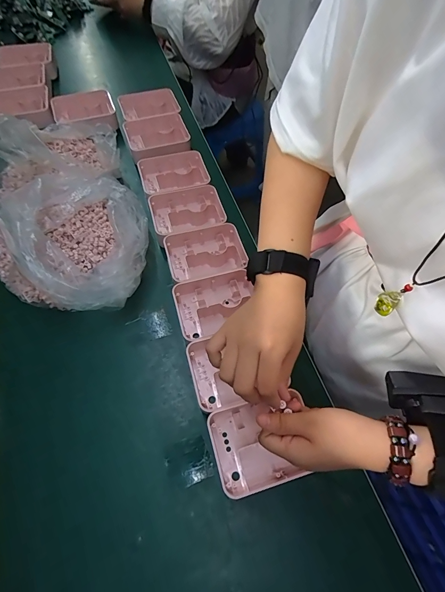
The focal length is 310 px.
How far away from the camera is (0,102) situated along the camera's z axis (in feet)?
2.157

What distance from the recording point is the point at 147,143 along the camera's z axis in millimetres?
631

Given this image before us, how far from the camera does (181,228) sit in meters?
0.580

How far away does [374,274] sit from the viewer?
327 mm

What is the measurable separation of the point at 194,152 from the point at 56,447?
1.863 ft

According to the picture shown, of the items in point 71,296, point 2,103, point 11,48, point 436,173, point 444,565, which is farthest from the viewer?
point 11,48

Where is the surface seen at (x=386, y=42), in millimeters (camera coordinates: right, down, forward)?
(107, -166, 200)

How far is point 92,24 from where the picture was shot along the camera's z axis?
0.949 metres

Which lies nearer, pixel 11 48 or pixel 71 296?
pixel 71 296

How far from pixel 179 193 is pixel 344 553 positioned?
2.012 feet

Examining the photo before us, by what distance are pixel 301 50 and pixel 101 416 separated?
1.643 feet

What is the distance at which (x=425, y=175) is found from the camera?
0.192 metres

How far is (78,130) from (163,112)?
7.34 inches

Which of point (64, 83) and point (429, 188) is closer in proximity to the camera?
point (429, 188)

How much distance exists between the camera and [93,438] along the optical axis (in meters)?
0.439

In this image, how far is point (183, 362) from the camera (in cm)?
46.3

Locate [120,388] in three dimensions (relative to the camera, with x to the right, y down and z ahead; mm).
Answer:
(-151, 137, 451)

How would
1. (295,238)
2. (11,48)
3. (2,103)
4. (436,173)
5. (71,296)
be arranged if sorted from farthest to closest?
(11,48) → (2,103) → (71,296) → (295,238) → (436,173)

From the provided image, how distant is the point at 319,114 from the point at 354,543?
0.524 m

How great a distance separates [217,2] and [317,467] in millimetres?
1049

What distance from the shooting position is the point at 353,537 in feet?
1.369

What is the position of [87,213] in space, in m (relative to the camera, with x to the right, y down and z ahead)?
(-0.240, -0.146, 0.543)

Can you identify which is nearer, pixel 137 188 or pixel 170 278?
pixel 170 278
